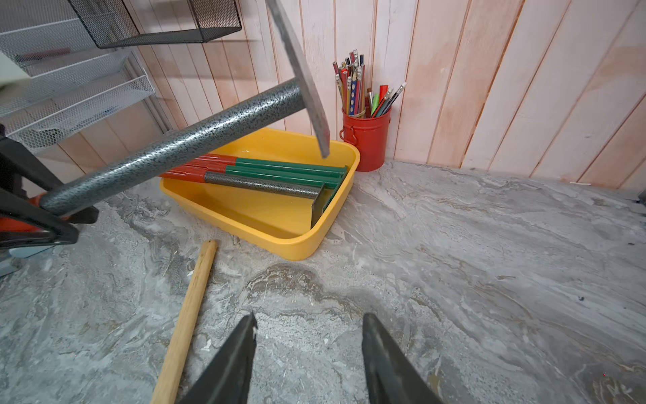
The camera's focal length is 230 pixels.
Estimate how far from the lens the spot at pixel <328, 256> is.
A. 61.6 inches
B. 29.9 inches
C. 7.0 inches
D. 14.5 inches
D
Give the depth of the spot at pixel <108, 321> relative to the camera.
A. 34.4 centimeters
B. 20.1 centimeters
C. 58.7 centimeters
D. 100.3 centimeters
A
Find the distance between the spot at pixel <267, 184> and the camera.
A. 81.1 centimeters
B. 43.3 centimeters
B
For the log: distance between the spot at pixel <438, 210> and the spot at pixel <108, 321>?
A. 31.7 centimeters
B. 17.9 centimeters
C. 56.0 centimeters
C
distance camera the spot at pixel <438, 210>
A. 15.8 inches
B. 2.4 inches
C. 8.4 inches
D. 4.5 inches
A
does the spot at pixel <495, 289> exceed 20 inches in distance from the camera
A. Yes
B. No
B
